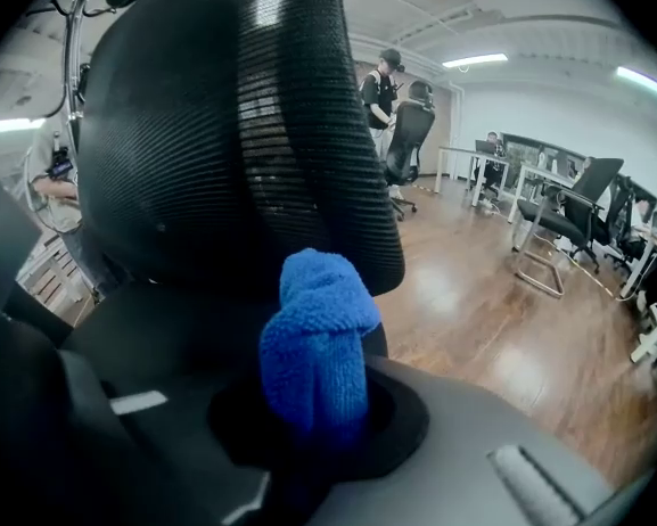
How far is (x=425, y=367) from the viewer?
0.615 meters

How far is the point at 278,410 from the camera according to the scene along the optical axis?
63mm

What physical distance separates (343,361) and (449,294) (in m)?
1.119

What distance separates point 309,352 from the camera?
64 millimetres

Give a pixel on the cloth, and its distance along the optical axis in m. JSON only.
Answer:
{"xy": [318, 342], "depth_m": 0.066}

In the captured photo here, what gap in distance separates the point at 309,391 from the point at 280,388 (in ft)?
0.042

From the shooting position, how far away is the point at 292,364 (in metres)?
0.064

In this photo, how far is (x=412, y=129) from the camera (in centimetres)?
116.8

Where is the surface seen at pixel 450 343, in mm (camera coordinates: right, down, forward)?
(575, 374, 677)

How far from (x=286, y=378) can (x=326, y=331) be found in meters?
0.027

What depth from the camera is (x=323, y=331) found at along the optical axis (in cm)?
6.6

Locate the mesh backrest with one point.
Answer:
(240, 134)

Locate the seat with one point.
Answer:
[148, 329]

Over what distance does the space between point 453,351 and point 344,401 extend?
0.877m

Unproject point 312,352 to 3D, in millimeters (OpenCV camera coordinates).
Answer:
(-6, 36, 64)

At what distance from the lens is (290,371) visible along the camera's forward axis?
64mm

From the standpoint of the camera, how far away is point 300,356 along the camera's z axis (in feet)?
0.212
